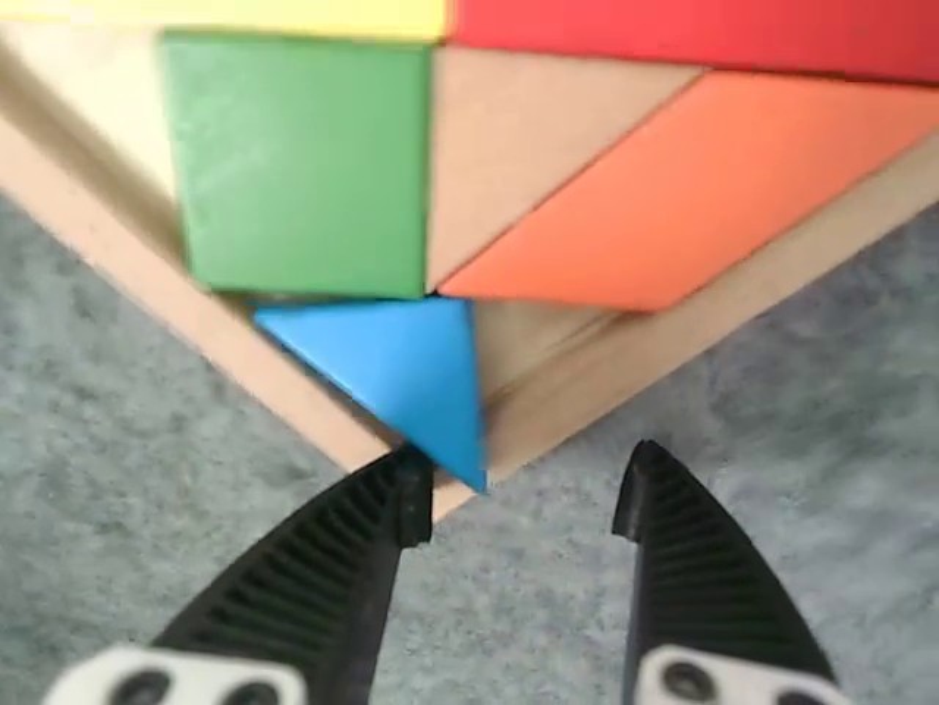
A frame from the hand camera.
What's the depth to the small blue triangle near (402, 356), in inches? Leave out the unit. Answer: 4.5
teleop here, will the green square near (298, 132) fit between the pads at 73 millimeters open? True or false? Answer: true
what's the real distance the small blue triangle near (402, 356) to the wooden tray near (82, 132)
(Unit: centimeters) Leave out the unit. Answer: 6.1
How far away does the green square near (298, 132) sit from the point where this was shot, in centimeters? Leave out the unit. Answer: 9.8
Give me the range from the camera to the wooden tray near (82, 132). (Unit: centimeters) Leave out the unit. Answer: 10.4
